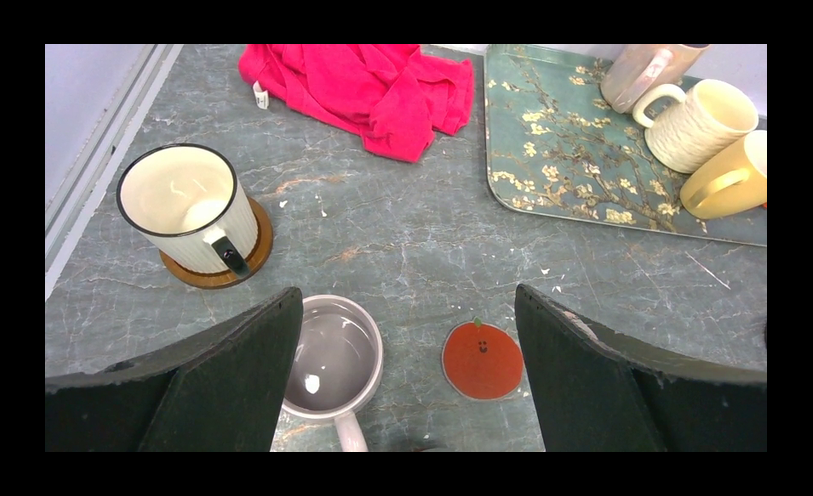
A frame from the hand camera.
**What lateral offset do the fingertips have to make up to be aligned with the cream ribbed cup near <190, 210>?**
From here, 21.6 centimeters to the left.

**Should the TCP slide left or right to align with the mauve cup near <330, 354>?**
Left, that's it.

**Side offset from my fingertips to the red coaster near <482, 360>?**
About 7.5 centimeters to the right, I think.

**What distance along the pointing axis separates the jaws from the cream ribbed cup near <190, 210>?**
Estimated 18.1 centimeters.

